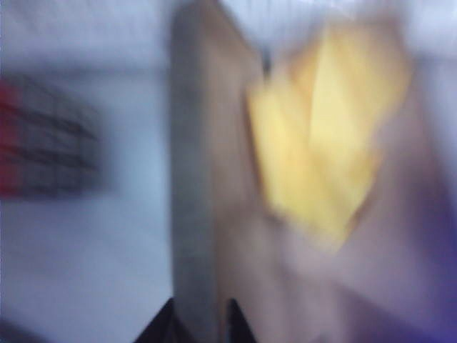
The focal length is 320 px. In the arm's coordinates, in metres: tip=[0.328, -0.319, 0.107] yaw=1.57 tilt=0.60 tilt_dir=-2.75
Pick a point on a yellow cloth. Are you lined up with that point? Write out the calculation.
Yellow cloth: pixel (328, 143)
Going straight down, the gripper lands at: (202, 302)
Offset right in the picture ≈ 0.036 m
Offset up in the picture ≈ 0.057 m
Picture right, in the arm's axes = (cos(yaw), sin(yaw)) = (cos(1.57), sin(1.57)) = (0.001, 1.000)
Picture up, in the arm's axes = (-sin(yaw), cos(yaw)) = (-1.000, 0.001)
Move = offset right * picture right + offset up * picture up = 0.036 * (0.001, 1.000) + 0.057 * (-1.000, 0.001) = (-0.057, 0.036) m
Goal = tip + move = (0.328, -0.319) + (-0.057, 0.036) = (0.271, -0.283) m
Length of the move = sqrt((-0.057)^2 + 0.036^2) = 0.067 m
Lined up (within 0.02 m)? 0.067 >= 0.02, so no
